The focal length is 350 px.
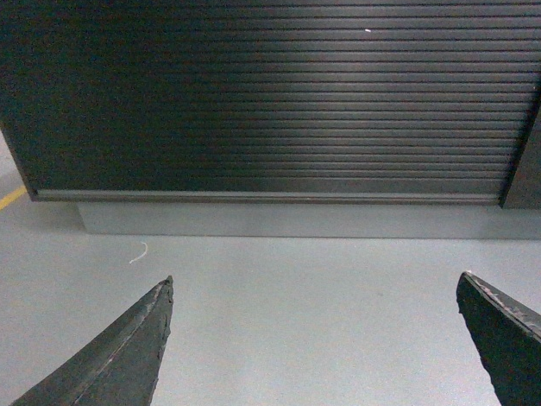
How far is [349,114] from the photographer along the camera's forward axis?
849 millimetres

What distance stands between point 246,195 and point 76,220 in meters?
0.687

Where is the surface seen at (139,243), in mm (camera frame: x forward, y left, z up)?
(1132, 424, -131)

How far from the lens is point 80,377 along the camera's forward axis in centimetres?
6.6

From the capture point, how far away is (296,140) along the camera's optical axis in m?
0.897

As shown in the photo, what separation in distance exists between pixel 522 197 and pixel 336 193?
47.5 cm

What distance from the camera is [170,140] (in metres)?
0.918

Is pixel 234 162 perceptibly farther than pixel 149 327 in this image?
Yes

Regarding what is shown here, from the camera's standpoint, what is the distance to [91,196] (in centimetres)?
105.6

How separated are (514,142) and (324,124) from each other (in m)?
0.465

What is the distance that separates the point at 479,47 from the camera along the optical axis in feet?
2.440

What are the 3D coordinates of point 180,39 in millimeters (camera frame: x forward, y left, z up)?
(789, 201, 368)

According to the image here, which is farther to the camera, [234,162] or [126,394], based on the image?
[234,162]

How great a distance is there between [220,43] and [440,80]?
0.508 meters

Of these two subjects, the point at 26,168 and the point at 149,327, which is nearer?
the point at 149,327

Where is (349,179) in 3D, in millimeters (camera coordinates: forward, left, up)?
(938, -214, 64)

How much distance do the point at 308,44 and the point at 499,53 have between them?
416 mm

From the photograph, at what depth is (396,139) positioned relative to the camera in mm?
869

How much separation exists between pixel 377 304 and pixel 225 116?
1.981 ft

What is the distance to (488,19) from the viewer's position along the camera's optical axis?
0.717 m

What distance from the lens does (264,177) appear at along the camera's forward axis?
3.112ft
